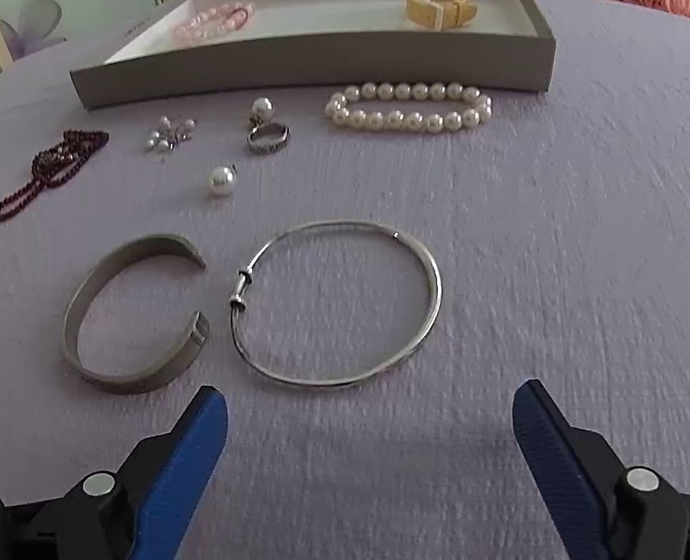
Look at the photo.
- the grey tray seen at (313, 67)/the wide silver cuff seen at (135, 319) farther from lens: the grey tray
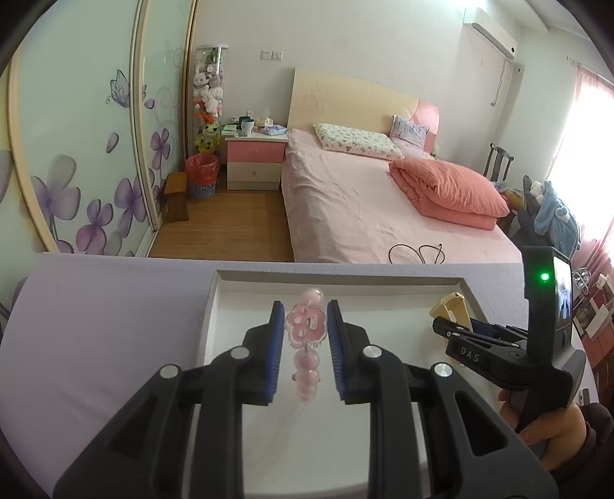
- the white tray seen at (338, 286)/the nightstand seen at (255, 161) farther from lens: the nightstand
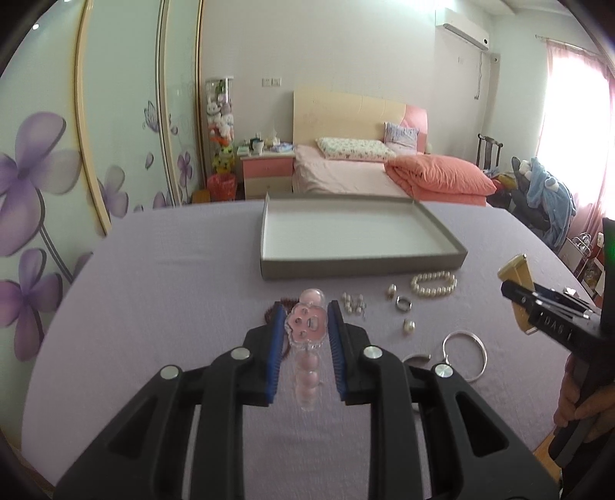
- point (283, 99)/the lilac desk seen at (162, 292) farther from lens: point (283, 99)
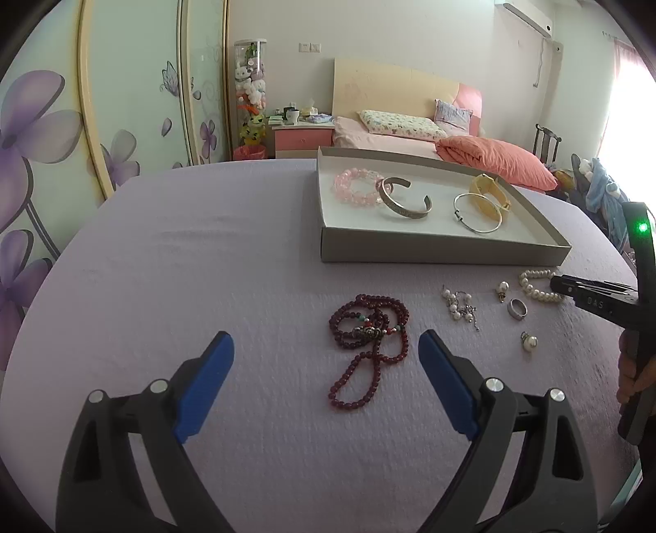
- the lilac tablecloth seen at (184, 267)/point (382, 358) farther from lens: the lilac tablecloth seen at (184, 267)
